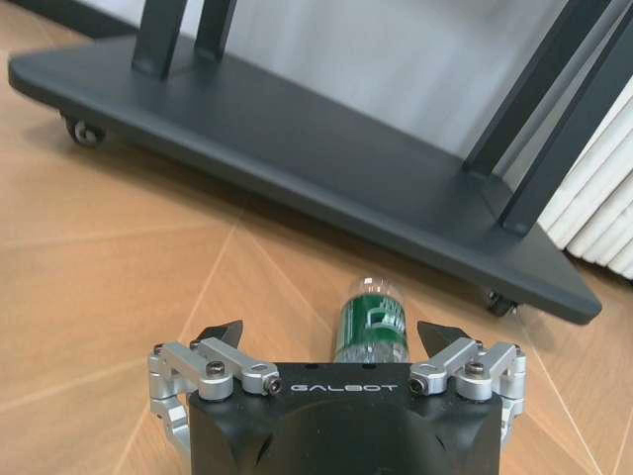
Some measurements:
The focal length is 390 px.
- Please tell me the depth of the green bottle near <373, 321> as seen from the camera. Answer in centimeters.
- 31 centimeters.
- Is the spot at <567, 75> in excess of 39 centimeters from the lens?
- Yes.
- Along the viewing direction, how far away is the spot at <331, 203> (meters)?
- 0.40 meters.
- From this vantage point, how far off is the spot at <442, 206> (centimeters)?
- 50 centimeters.
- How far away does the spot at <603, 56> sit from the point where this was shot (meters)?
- 0.45 meters.
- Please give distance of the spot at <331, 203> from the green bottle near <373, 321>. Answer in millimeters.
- 139 millimeters.
